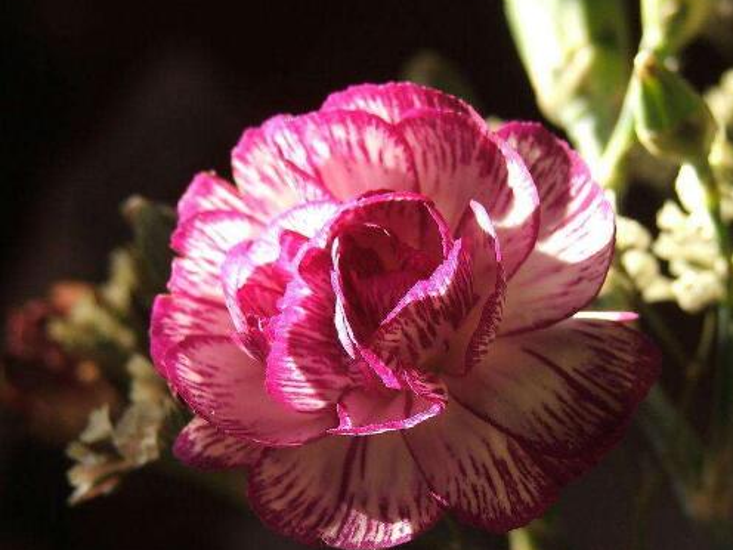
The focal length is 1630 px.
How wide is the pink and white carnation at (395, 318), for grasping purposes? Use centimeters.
5.2
